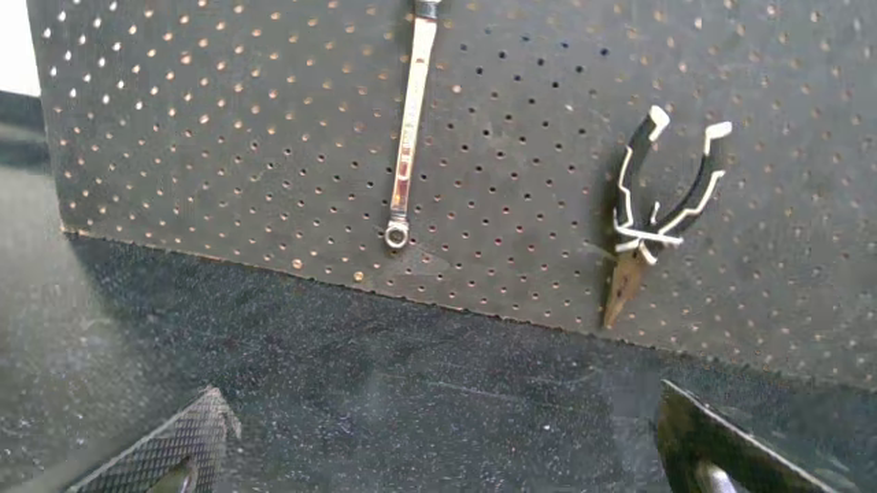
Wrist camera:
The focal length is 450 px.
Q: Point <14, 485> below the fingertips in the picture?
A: yes
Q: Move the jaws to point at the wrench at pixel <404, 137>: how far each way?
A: left by 3.3 centimeters, up by 0.3 centimeters
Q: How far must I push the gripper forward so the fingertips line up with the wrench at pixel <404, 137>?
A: approximately 24.6 centimeters
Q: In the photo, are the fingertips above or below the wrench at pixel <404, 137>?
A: below
